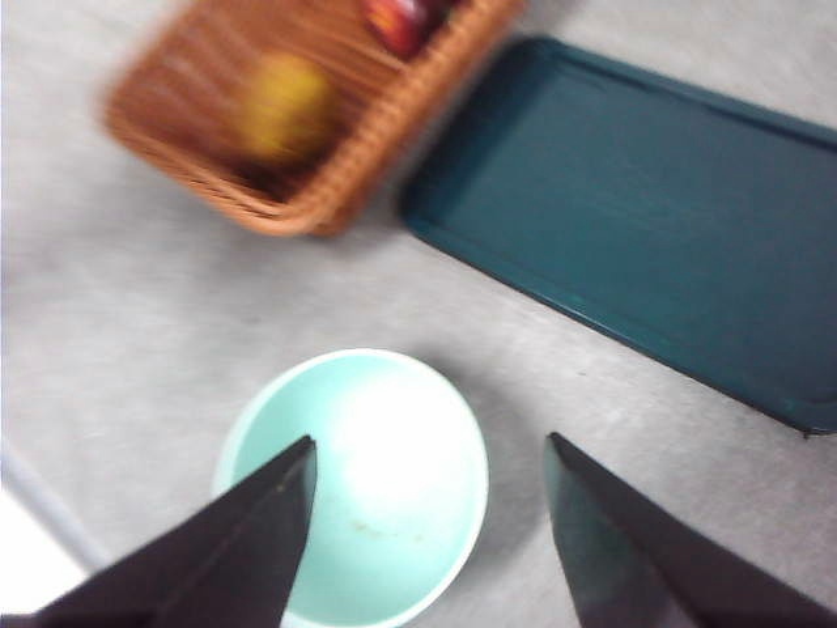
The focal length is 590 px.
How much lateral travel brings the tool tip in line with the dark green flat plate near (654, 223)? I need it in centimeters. right 12.4 cm
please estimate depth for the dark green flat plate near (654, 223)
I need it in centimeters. 32.7 cm
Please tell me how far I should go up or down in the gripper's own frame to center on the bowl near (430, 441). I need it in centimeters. down 10.2 cm
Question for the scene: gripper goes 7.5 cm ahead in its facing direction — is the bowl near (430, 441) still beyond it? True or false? true
